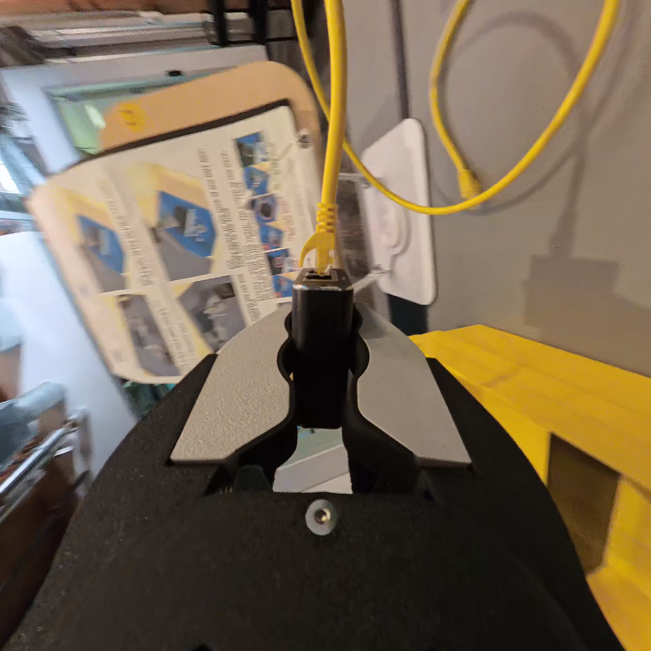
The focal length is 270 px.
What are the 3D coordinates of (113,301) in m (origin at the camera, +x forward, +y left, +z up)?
(0.371, 0.288, 0.032)

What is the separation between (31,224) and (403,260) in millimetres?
3517

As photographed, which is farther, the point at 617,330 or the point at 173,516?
the point at 617,330

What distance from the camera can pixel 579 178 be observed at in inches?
7.19

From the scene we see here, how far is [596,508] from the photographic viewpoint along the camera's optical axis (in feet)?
0.733

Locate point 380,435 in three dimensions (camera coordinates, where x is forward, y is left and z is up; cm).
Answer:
(6.8, -1.4, -2.7)

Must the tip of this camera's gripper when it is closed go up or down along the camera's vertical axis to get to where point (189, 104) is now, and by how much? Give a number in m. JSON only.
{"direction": "up", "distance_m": 0.210}

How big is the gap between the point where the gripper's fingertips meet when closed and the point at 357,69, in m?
0.432

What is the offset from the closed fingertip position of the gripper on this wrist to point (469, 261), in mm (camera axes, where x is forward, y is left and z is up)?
(149, -156, 60)

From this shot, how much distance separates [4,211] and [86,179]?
2888 millimetres

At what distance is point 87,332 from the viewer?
232.2cm

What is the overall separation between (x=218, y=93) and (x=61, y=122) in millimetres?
4235

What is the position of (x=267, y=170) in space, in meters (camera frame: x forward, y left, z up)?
(0.283, 0.061, 0.160)

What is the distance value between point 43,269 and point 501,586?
3072mm

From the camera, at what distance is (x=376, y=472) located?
72mm

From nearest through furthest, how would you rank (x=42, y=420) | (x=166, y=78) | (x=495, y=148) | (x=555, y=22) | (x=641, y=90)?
(x=641, y=90)
(x=555, y=22)
(x=495, y=148)
(x=42, y=420)
(x=166, y=78)

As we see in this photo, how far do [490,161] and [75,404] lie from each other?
132.83 inches

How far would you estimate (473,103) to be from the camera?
23.8 centimetres

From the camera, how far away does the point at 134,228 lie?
1.039 feet

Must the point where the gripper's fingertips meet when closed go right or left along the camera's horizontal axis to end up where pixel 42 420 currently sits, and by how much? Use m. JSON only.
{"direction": "left", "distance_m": 2.529}

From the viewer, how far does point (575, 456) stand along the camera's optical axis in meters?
0.225

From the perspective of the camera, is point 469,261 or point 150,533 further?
point 469,261

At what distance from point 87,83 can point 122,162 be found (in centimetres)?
416.0

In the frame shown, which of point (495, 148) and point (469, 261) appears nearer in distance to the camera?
point (495, 148)

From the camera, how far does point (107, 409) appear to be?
2542 mm

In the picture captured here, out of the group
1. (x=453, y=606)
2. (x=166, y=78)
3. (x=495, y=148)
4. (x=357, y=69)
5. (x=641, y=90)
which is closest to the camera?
(x=453, y=606)

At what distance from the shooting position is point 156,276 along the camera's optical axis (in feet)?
1.106
